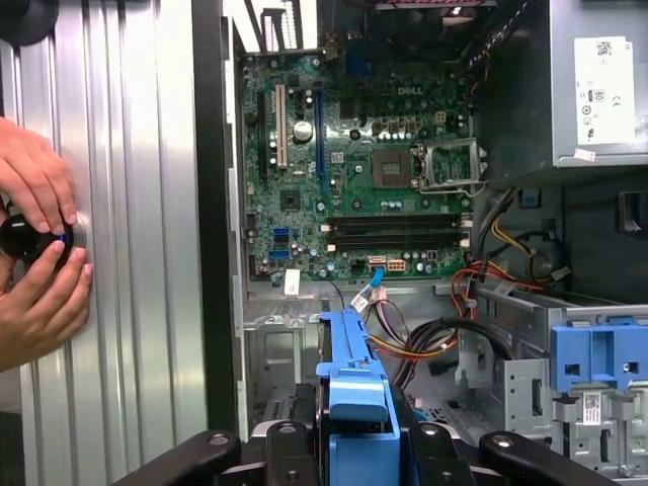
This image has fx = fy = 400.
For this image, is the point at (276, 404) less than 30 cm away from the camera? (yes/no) No.
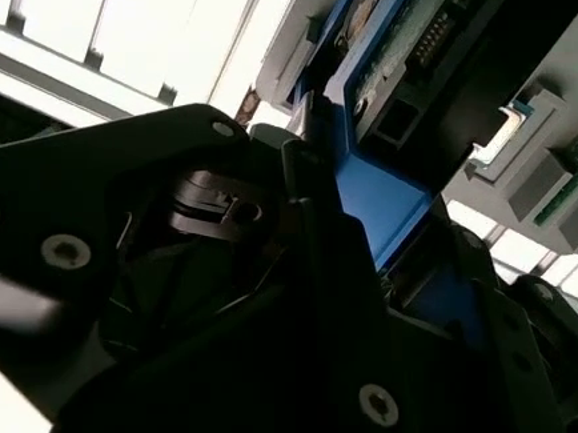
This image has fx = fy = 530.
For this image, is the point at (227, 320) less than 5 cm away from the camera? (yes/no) No.
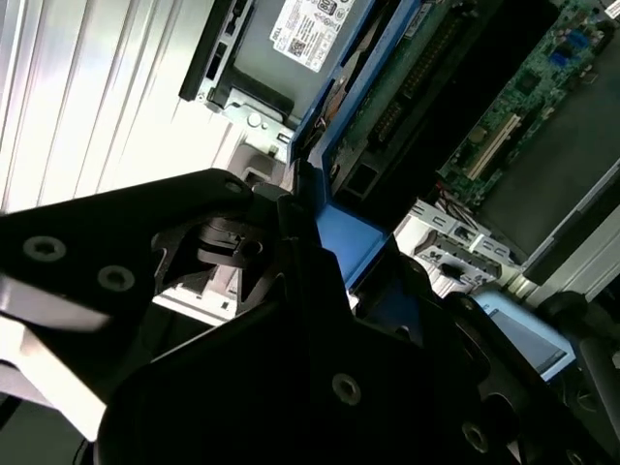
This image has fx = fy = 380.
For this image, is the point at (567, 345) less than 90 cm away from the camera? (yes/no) Yes.
